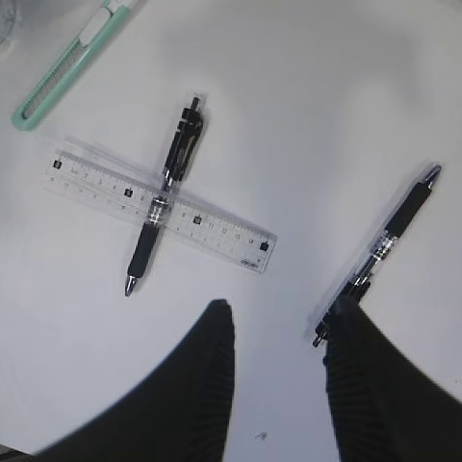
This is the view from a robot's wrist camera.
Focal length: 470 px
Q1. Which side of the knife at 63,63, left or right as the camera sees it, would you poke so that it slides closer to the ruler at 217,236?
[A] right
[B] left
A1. B

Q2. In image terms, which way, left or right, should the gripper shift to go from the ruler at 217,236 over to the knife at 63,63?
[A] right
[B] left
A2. B

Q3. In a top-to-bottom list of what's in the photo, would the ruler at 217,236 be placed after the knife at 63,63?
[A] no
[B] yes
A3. B

